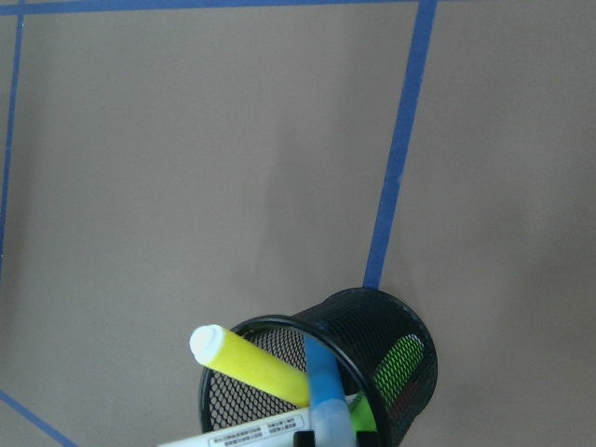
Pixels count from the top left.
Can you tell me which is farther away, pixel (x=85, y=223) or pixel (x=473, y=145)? Pixel (x=85, y=223).
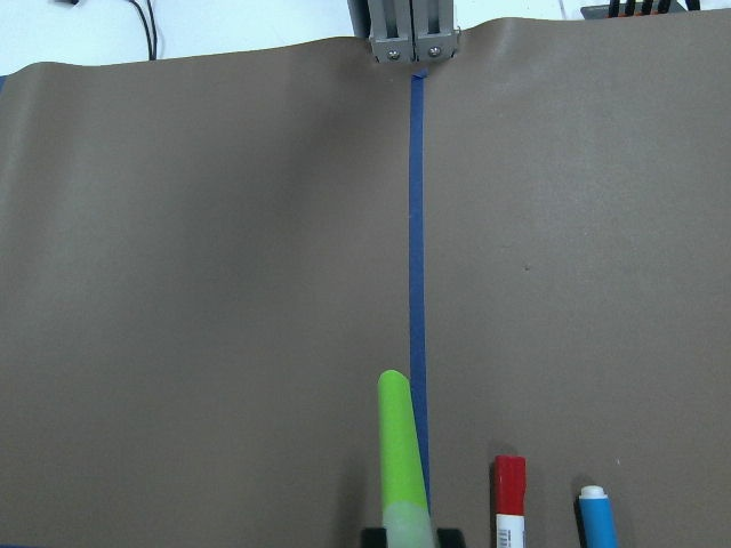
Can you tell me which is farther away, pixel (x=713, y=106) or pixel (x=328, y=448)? Pixel (x=713, y=106).
